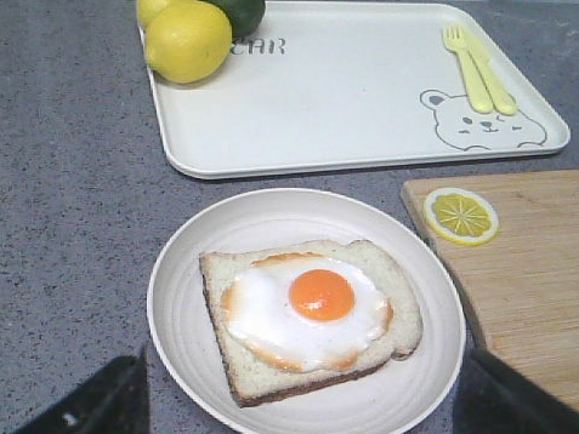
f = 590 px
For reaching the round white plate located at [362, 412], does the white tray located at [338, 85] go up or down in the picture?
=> down
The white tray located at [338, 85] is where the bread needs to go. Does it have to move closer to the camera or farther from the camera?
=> farther
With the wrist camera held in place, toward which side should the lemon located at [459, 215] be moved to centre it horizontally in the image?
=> left
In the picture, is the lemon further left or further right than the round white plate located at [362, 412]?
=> right
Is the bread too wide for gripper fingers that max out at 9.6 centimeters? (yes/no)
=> yes
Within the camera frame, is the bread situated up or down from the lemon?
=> down
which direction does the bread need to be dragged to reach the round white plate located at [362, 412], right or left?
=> right
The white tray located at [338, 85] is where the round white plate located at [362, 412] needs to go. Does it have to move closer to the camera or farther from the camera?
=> farther
